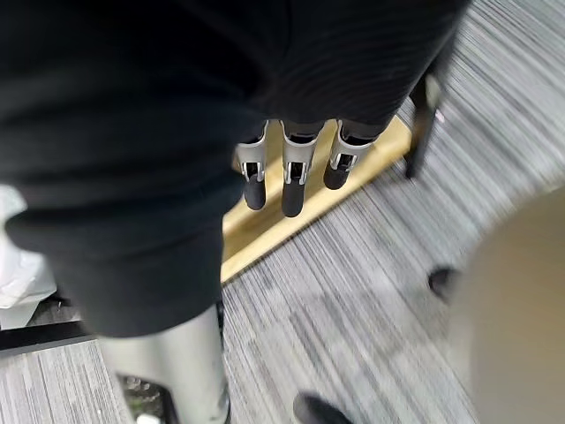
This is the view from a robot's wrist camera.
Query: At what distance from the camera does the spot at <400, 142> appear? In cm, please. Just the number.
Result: 45
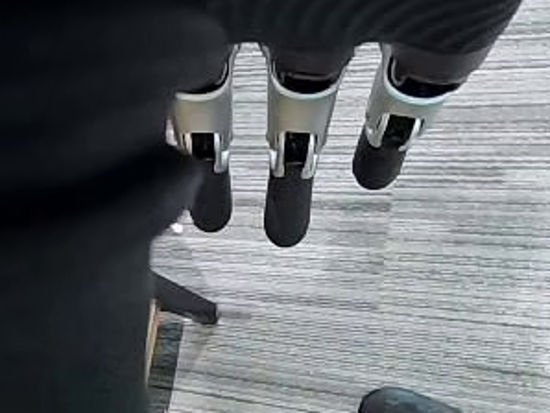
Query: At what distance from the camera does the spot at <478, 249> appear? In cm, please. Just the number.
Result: 57
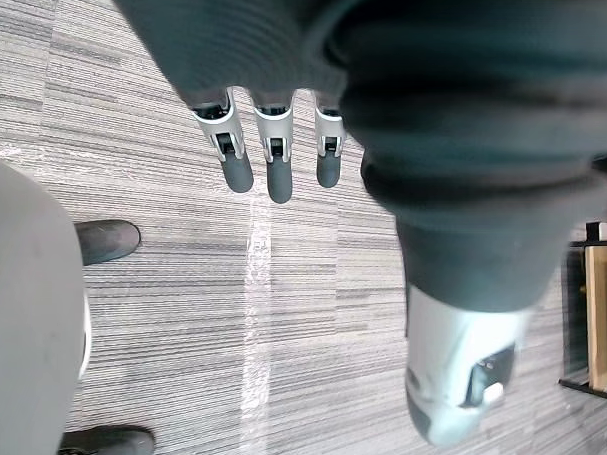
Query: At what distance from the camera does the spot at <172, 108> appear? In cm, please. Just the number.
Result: 55
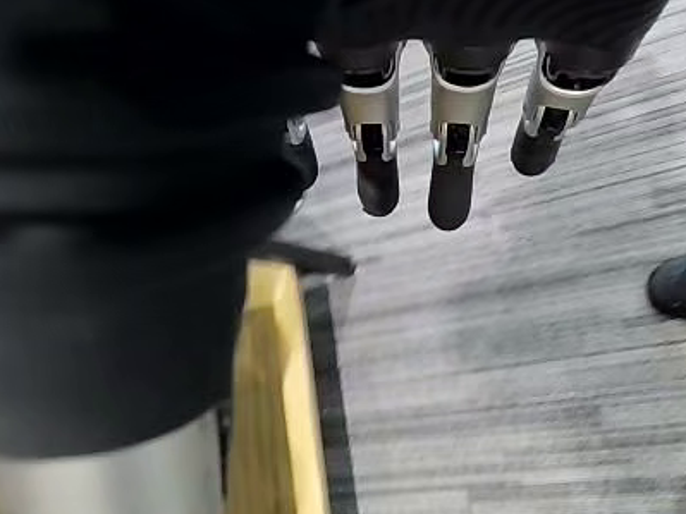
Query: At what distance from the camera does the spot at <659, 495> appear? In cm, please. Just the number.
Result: 48
